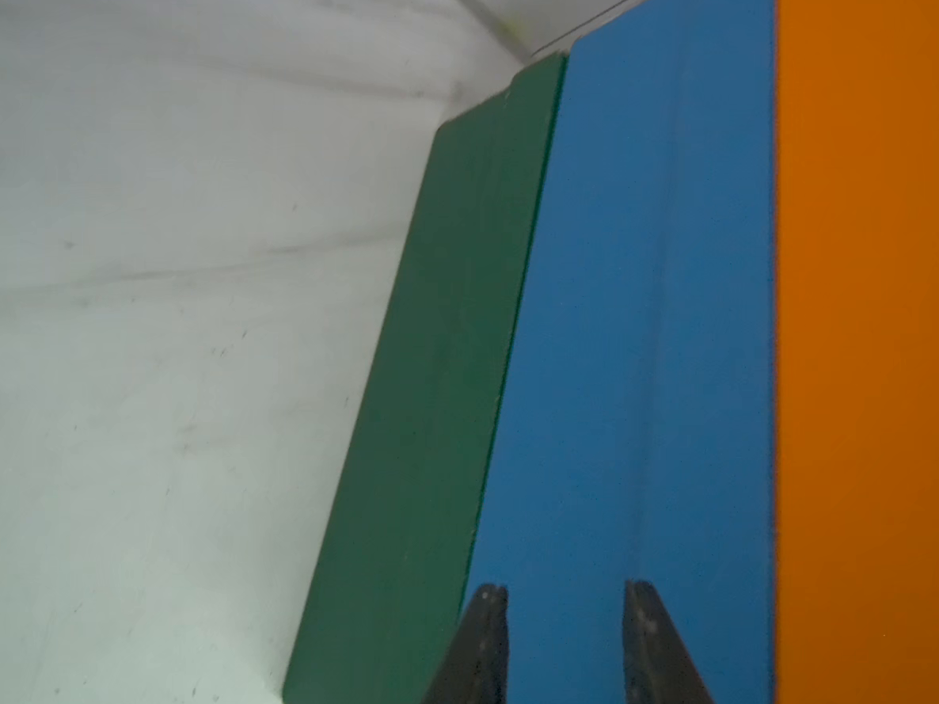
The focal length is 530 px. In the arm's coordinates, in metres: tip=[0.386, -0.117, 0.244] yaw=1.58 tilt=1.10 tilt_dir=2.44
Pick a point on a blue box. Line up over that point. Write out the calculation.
Blue box: pixel (637, 319)
Spot straight below the gripper: (130, 522)
Error right in the picture: about 0.097 m
Error up in the picture: about 0.072 m
Picture right, in the arm's axes = (cos(yaw), sin(yaw)) = (cos(1.58), sin(1.58)) = (-0.009, 1.000)
Picture up, in the arm's axes = (-sin(yaw), cos(yaw)) = (-1.000, -0.009)
Move = error right * picture right + error up * picture up = 0.097 * (-0.009, 1.000) + 0.072 * (-1.000, -0.009) = (-0.073, 0.096) m
New position = tip + move = (0.386, -0.117) + (-0.073, 0.096) = (0.313, -0.021) m
Length of the move = sqrt((-0.073)^2 + 0.096^2) = 0.121 m
Lined up already (within 0.02 m)? 0.121 >= 0.02, so no
